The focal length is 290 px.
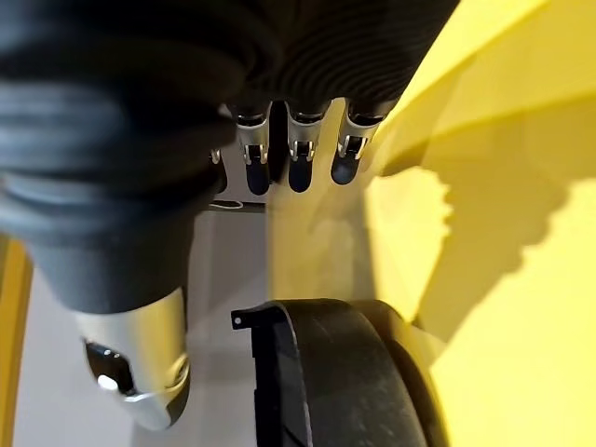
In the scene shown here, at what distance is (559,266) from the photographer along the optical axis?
0.08m

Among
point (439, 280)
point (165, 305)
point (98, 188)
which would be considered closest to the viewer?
point (98, 188)

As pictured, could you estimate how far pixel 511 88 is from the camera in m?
0.10

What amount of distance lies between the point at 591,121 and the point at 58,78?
116 mm

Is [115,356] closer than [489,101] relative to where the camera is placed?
Yes

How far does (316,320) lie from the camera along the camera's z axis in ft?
0.46

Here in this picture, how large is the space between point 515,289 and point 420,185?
2.37 inches

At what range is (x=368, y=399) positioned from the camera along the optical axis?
0.11 meters

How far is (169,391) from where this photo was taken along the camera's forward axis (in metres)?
0.09

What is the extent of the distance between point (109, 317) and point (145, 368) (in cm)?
2.1

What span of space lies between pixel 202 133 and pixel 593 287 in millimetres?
100

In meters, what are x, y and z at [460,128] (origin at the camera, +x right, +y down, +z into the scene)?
(0.069, -0.043, 0.116)

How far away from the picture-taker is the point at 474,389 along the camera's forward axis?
0.11 m

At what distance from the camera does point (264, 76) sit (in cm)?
7.2

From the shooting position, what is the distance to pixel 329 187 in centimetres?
24.9

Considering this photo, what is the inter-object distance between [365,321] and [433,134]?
0.09 metres

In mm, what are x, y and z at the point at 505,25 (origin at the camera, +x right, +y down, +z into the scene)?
(75, -72, 98)

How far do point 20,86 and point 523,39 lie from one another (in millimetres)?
131

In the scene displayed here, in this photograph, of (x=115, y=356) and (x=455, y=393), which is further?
(x=455, y=393)

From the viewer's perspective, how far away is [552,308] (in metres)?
0.08

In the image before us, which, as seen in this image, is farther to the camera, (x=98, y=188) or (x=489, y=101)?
(x=489, y=101)

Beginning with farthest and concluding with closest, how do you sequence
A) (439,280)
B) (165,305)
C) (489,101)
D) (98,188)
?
(439,280) > (489,101) > (165,305) > (98,188)

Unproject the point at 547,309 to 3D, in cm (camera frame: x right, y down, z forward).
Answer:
(7.6, 2.1, 8.4)
